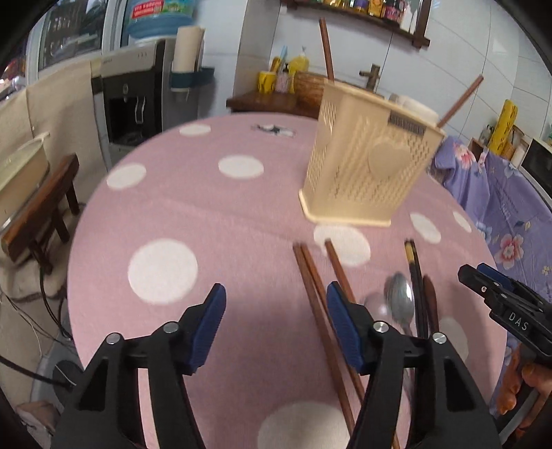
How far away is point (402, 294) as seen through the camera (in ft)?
0.580

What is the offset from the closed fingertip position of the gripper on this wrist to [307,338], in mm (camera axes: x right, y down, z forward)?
(25, 50, 22)

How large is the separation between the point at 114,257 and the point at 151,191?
0.355 feet

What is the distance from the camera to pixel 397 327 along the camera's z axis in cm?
16.5

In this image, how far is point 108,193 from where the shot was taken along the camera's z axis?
8.86 inches

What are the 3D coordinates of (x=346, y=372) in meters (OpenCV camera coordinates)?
(0.056, 0.111, 0.134)

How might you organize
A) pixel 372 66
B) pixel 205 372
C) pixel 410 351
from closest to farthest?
pixel 410 351 → pixel 205 372 → pixel 372 66

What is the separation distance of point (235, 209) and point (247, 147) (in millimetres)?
176

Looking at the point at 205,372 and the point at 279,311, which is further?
the point at 279,311

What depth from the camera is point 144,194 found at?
234mm

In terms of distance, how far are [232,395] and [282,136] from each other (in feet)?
1.489

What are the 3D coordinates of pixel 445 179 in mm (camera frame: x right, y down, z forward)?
(645, -200, 601)

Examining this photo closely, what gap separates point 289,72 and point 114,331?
1130 millimetres

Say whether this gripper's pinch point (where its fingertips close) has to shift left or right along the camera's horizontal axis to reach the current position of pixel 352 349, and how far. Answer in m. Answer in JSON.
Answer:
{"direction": "right", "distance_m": 0.030}

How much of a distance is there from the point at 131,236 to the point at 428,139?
335 mm

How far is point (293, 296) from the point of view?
0.584 ft

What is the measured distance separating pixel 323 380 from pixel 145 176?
1.074 ft

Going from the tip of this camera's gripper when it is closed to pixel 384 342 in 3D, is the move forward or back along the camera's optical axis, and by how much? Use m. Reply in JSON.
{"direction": "back", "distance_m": 0.068}

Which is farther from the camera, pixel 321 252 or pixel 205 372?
pixel 321 252

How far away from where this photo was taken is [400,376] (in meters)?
0.046

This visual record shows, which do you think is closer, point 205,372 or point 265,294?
point 205,372

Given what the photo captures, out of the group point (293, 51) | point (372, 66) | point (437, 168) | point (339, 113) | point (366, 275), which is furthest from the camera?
point (293, 51)

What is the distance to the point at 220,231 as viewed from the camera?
215 mm

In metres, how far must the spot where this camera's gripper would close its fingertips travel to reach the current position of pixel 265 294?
0.049

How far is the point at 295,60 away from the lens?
2.596ft

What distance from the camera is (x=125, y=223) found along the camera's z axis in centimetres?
19.8

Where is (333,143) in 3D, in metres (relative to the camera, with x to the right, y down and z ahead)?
(0.053, -0.082, 0.181)
